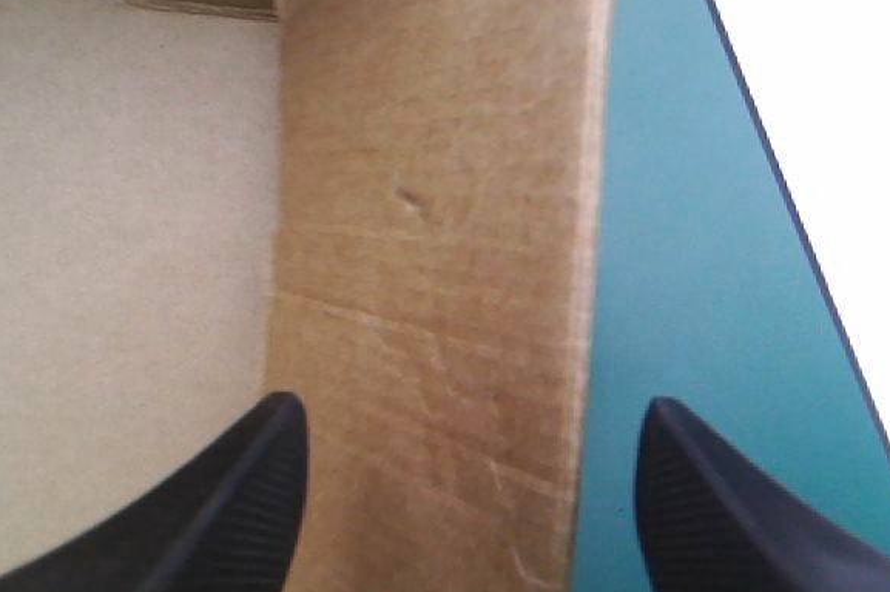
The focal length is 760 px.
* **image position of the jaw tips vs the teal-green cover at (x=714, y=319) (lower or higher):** lower
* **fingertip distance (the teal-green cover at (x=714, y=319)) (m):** 0.121
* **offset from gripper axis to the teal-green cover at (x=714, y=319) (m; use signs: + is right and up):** 0.070, -0.023
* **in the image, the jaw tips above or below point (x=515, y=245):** below
